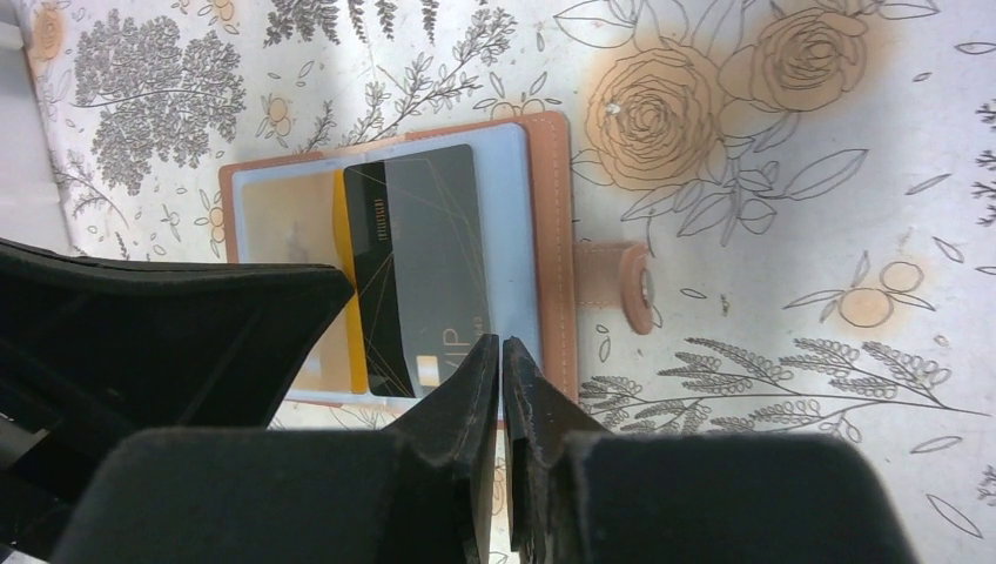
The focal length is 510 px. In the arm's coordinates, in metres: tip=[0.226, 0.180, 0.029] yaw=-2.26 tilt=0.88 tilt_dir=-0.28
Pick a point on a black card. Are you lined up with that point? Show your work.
Black card: pixel (409, 193)
Going straight down, the gripper lands at: (535, 334)
Offset right in the image ≈ -0.041 m
Offset up in the image ≈ 0.049 m
Image right, in the arm's axes = (cos(yaw), sin(yaw)) = (cos(-2.26), sin(-2.26)) = (-0.636, -0.772)
Image up, in the arm's axes = (-sin(yaw), cos(yaw)) = (0.772, -0.636)
Move = offset right * image right + offset up * image up = -0.041 * (-0.636, -0.772) + 0.049 * (0.772, -0.636) = (0.064, 0.000) m
Goal = tip + move = (0.226, 0.180) + (0.064, 0.000) = (0.290, 0.180) m
Length of the move = sqrt(0.064^2 + 0.000^2) = 0.064 m
Lined up (within 0.02 m)? 0.064 >= 0.02, so no
